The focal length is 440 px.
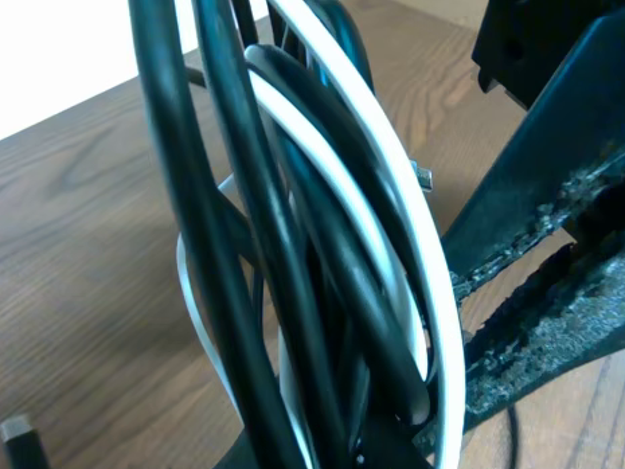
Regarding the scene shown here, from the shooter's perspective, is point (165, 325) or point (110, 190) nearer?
point (165, 325)

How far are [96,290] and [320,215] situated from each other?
0.339 metres

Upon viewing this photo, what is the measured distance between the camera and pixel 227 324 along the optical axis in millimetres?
55

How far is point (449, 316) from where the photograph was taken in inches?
2.74

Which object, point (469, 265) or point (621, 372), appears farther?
point (621, 372)

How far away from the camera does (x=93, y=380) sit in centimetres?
30.7

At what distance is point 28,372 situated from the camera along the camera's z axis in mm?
306

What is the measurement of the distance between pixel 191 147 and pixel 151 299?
0.326 meters

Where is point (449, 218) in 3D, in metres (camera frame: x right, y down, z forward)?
(0.144, -0.017, 0.455)

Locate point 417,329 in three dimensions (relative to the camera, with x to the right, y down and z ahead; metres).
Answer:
(0.018, 0.016, 0.075)

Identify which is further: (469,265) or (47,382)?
(47,382)

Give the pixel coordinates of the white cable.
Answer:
[429, 276]

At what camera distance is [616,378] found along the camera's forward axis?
13.80 inches

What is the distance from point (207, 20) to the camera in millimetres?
61

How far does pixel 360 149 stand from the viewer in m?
0.071

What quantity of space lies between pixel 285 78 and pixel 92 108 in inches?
20.54

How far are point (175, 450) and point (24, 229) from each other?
0.243 meters

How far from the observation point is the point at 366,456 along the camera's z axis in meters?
0.060
